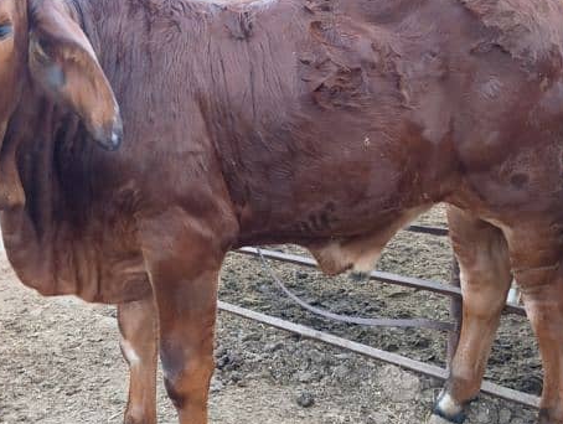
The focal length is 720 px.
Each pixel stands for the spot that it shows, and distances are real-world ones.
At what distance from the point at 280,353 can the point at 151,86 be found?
6.07 feet

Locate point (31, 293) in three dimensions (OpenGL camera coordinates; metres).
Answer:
(-1.60, -0.52, -4.46)

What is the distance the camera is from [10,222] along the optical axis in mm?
2219

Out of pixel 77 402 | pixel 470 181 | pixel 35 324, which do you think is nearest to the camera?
pixel 470 181

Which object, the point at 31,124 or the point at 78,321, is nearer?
the point at 31,124

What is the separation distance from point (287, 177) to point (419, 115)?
0.47 meters

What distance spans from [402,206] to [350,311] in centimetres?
168

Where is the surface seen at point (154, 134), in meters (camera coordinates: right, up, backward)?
(-0.38, 0.23, -2.13)

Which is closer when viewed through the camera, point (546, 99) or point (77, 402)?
point (546, 99)

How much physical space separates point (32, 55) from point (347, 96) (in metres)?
0.96

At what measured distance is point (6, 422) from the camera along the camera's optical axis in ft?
9.93

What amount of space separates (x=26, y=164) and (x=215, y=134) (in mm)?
598

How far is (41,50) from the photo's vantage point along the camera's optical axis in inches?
75.4

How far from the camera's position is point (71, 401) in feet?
10.5

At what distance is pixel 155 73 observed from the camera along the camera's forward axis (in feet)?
7.21

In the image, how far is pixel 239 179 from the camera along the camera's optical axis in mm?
2290

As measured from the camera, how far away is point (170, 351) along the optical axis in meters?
2.27

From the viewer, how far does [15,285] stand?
15.0 feet

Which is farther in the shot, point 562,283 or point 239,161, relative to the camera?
point 562,283

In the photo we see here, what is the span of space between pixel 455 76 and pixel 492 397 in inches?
58.1

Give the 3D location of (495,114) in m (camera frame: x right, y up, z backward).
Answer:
(0.69, 0.32, -2.42)

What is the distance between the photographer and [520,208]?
100 inches

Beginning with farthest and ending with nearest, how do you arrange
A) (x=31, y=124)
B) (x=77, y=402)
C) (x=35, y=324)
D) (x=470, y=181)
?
(x=35, y=324) → (x=77, y=402) → (x=470, y=181) → (x=31, y=124)
